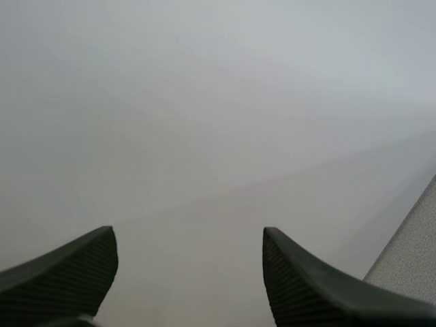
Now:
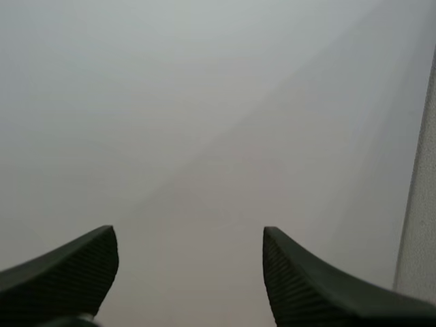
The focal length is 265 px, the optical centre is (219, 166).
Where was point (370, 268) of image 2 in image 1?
out of view
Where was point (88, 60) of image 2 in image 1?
[131, 89]
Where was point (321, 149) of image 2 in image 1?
[298, 234]
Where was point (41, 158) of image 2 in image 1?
[53, 152]
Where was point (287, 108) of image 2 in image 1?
[284, 192]
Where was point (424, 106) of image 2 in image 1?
[396, 230]
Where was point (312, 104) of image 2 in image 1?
[306, 196]
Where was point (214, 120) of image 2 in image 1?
[218, 178]
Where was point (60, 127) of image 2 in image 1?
[82, 133]
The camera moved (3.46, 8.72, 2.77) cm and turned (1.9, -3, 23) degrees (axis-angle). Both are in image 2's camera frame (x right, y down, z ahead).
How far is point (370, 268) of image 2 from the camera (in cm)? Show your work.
In image 1: out of view, so can't triangulate
Depth ≈ 46.7 cm
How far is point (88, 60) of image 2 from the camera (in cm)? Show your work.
In image 1: (131, 89)
Lens distortion: small
Without the rotation = (131, 89) rotated by (-1.9, 3, -23) degrees = (126, 136)
Parallax in y = 136 − 60 = 76 px
Pixels from centre = 136 − 166 = -30 px
Depth = (focal length × move down − pixels from centre × move ahead) / parallax = (265 × 8.72 − (-30) × 2.77) / 76 = (2310.8 − (-83.1)) / 76 = 2393.9 / 76 = 31.5 cm
